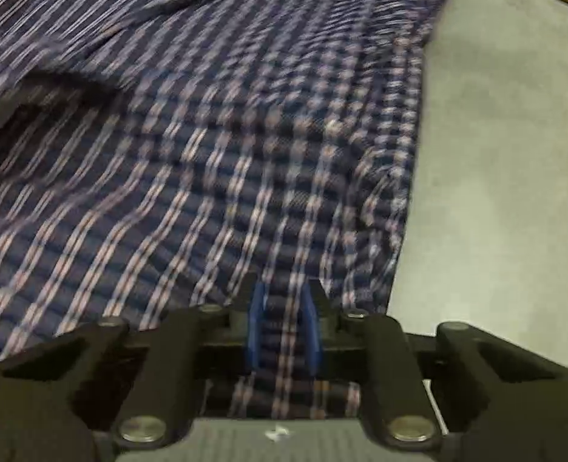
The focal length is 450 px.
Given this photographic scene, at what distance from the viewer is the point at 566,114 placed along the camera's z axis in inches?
9.76

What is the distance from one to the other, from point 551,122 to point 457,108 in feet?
0.225

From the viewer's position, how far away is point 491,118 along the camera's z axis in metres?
0.232

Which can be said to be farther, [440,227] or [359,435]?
[440,227]

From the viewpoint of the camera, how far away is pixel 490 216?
0.622 feet

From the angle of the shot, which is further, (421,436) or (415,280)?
(415,280)

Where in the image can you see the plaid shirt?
[179, 69]

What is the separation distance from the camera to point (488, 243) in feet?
0.591

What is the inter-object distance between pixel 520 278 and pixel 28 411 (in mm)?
179

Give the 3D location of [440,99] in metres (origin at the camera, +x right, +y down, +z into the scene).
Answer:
(0.087, -0.072, 0.235)

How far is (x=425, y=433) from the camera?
2.27 inches

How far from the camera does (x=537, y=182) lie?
206 millimetres

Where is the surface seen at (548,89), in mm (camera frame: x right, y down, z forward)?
(182, -93, 262)

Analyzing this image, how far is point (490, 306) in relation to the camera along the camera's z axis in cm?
16.2

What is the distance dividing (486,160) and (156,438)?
0.205 metres

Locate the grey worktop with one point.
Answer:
(548, 155)

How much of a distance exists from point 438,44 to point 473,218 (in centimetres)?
14.5

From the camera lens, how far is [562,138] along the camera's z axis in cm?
23.2
